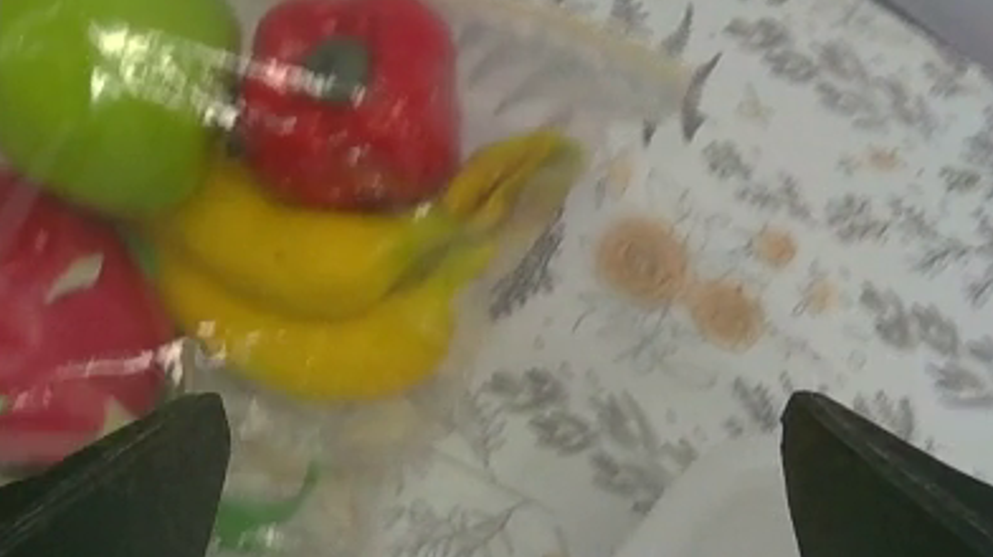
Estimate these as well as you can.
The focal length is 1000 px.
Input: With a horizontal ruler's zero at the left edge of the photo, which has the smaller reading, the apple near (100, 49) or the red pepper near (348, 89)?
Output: the apple
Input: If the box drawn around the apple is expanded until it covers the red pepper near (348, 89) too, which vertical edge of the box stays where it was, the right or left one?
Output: left
